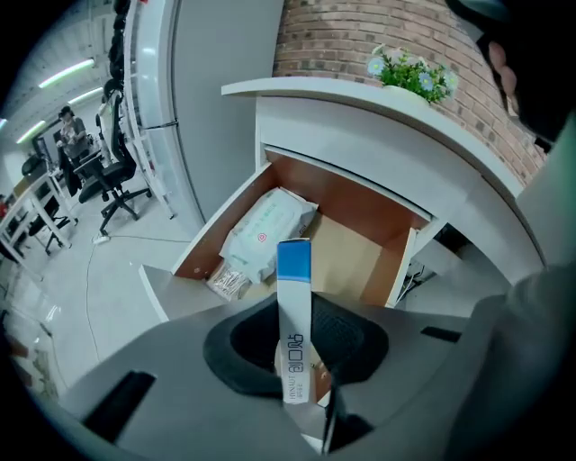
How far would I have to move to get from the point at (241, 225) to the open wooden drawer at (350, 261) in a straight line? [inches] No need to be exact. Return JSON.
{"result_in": 9}

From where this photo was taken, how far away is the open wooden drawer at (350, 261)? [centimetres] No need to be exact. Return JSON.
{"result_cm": 27}

